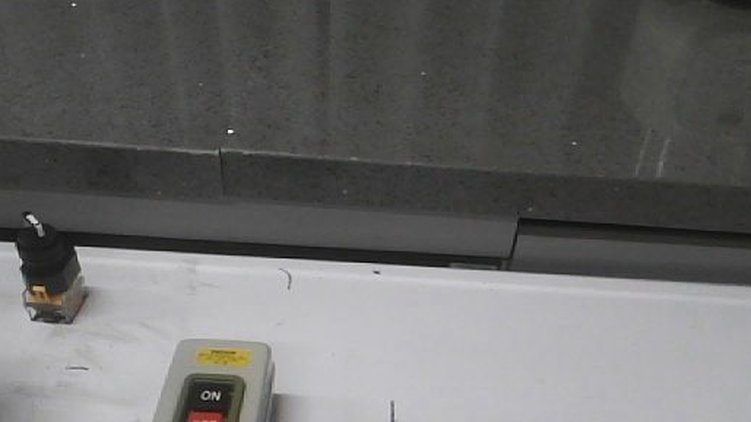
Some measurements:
How far from the camera would you say the small pushbutton is?
47.6 centimetres

Please, the length of the small pushbutton?
6.9 centimetres

